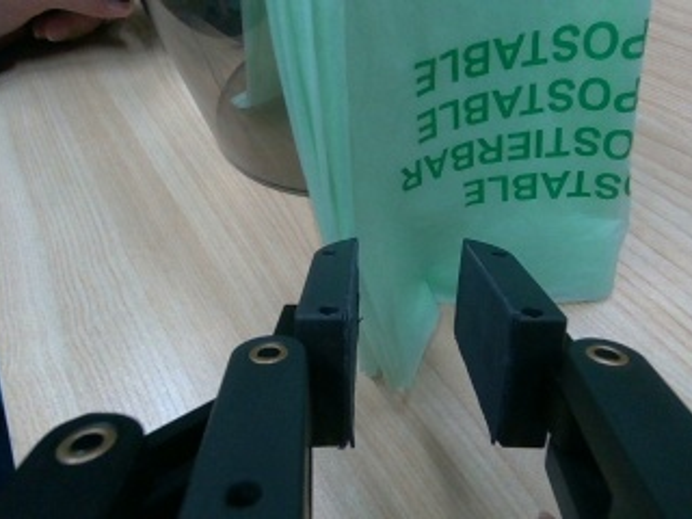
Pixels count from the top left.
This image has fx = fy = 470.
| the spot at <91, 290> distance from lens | 178 mm |
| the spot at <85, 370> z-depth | 158 mm |
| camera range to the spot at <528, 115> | 120 mm |
